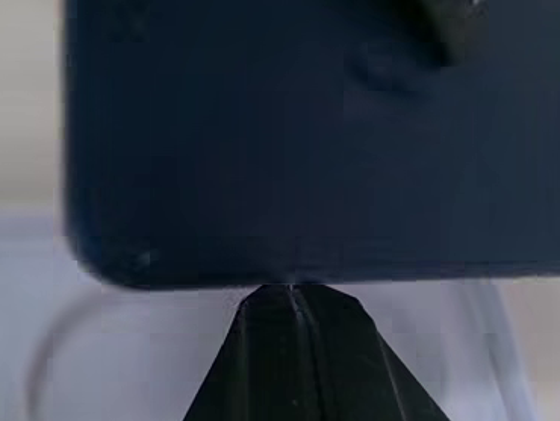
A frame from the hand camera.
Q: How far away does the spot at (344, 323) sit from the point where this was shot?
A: 7.6 cm or so.
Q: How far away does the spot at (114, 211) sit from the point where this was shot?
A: 8.0 cm or so.
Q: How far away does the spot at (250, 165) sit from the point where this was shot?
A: 8.9 cm or so.
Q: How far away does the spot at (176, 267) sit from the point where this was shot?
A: 8.5 cm or so.
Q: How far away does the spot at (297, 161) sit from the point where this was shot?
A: 9.3 cm or so.
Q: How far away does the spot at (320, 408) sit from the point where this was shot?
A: 6.4 cm or so.
